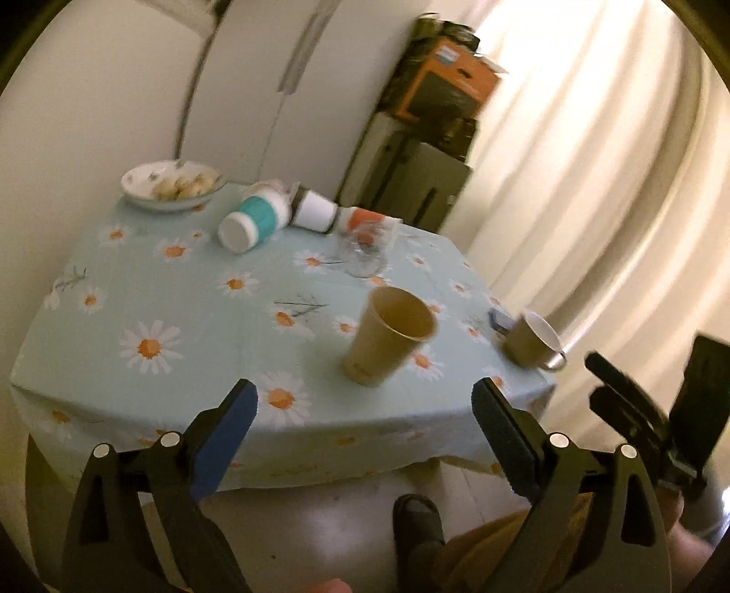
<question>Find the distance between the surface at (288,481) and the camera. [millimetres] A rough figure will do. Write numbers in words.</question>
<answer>three hundred thirty-seven millimetres</answer>
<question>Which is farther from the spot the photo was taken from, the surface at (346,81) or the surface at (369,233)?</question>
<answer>the surface at (346,81)</answer>
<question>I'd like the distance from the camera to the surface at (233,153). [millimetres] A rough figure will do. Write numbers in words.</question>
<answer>one thousand two hundred eighty-three millimetres</answer>
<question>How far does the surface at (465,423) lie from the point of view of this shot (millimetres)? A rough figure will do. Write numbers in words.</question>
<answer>three hundred sixty-five millimetres</answer>
